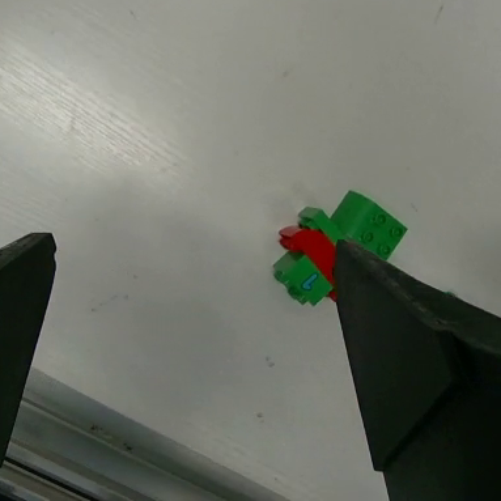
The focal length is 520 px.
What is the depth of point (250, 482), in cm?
37.7
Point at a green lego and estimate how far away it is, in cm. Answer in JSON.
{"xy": [294, 271], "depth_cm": 34.8}
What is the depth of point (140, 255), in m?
0.360
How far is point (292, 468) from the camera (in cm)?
38.1
